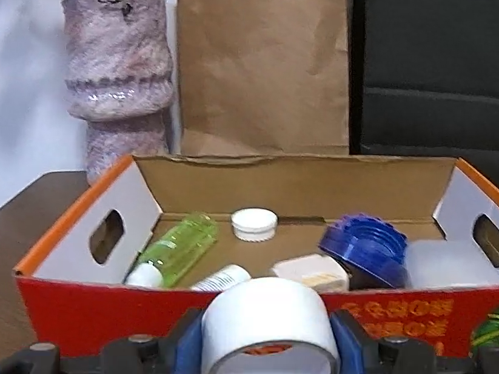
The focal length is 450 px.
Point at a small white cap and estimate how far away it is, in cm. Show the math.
Location: (253, 223)
Edge pixels: (231, 225), (277, 225)
Apparent size = 277 - 231 = 46 px
True size: about 4.2 cm
Depth = focal length * true size / apparent size = 450 * 4.2 / 46 = 41.1 cm
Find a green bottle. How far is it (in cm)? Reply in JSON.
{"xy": [182, 252], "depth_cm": 34.8}
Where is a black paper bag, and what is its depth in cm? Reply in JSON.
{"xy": [461, 46], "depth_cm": 44.5}
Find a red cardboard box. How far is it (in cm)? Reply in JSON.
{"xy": [152, 319], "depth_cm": 22.7}
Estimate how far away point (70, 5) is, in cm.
43.3
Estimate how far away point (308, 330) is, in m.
0.13
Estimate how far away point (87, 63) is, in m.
0.45
